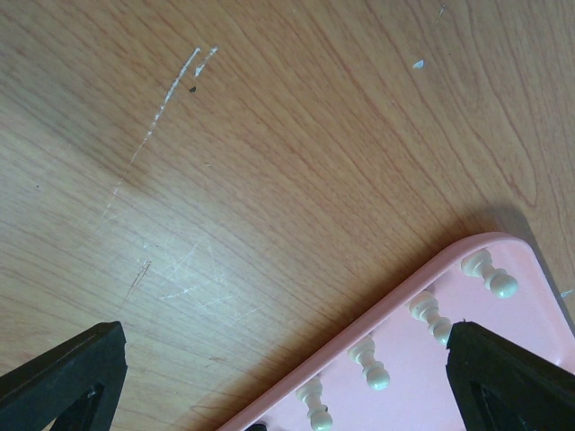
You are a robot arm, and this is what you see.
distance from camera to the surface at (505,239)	6.4 inches.
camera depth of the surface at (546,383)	2.4 inches.
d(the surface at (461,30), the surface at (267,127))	3.0 inches.
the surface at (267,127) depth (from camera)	4.7 inches.
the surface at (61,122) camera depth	4.0 inches.
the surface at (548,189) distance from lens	6.9 inches.
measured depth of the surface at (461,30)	4.7 inches.
